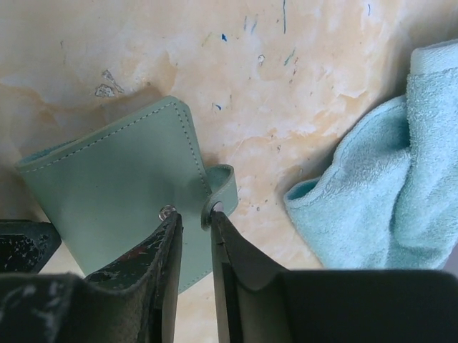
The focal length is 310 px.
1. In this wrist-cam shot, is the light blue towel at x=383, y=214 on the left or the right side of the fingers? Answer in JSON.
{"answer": "right"}
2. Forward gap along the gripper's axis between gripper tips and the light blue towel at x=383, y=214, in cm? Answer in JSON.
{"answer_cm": 5.4}
